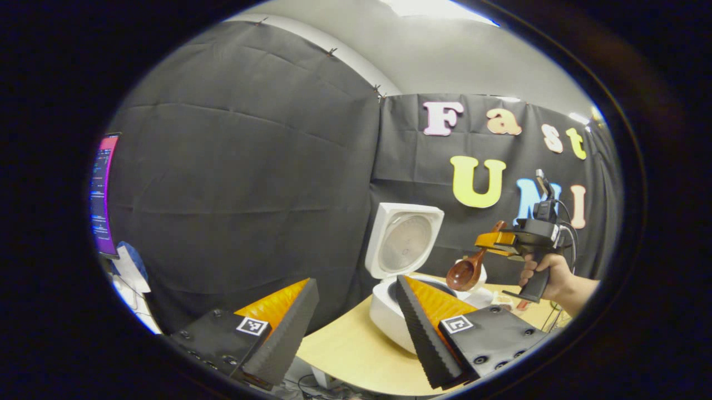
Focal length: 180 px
Measured from the camera, the closer of point (270, 275) and point (387, 171) is point (270, 275).
Seen from the camera, point (360, 242) lies at a depth of 109.2 cm.
The 3D distance between point (331, 238) and point (360, 242) comes to 25.8 cm.
distance from point (387, 171) to point (490, 122) is roughly 85.4 cm
Seen from the camera, of point (498, 179) and point (282, 297) the further one is point (498, 179).
The distance between the lens and point (490, 122) is 82.4 cm.
